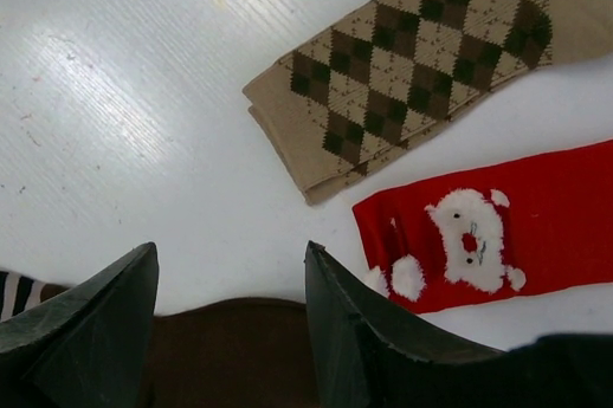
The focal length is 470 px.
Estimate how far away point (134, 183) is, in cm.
31.5
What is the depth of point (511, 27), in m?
0.246
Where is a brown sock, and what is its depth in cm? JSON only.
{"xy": [230, 356], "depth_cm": 31.8}
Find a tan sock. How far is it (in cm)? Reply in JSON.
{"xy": [516, 1], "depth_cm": 24.2}
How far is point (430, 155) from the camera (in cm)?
27.8
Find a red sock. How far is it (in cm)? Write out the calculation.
Pixel: (524, 226)
Edge pixels: (482, 168), (505, 299)
Size in pixels = √((505 − 482)² + (299 − 168)²) = 133 px
Physical size ≈ 8.1 cm
Depth = focal length × physical size / size in pixels = 470 × 8.1 / 133 = 28.6 cm
